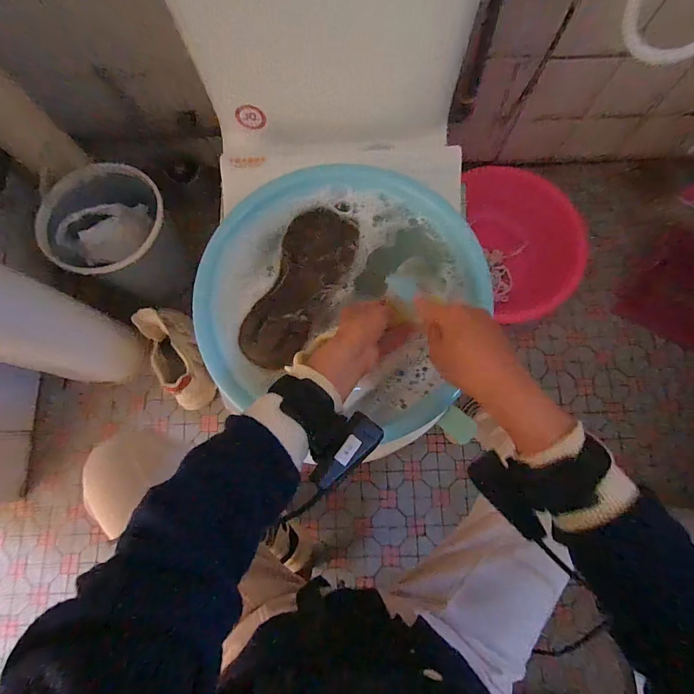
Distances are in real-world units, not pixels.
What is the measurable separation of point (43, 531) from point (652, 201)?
1633 mm

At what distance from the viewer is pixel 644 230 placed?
952mm

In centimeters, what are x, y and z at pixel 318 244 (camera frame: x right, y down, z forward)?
(-3.6, -12.9, 47.5)

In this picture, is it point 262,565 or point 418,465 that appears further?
point 418,465

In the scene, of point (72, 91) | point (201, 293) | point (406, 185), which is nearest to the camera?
point (201, 293)

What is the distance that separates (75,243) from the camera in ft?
2.44

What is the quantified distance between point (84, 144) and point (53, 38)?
0.18 m

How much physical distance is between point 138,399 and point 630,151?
1344mm

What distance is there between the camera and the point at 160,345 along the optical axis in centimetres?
87.0

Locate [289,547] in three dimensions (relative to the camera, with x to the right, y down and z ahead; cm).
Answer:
(-10.8, 37.9, 71.7)

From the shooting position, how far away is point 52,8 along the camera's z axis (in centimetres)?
71.6

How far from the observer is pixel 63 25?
738mm

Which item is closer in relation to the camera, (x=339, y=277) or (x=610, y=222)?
(x=339, y=277)

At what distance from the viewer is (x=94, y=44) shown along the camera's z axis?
789mm

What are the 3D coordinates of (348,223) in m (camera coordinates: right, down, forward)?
(0.002, -0.156, 0.480)

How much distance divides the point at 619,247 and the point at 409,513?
2.842 feet

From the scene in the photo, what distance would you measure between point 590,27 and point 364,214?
73.6 cm

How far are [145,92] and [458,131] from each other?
727mm

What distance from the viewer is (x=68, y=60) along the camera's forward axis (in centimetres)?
77.0

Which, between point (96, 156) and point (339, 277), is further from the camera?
point (96, 156)

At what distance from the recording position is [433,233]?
481 mm

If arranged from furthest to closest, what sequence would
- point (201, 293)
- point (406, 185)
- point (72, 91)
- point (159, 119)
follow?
point (159, 119), point (72, 91), point (406, 185), point (201, 293)

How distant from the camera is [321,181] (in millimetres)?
494
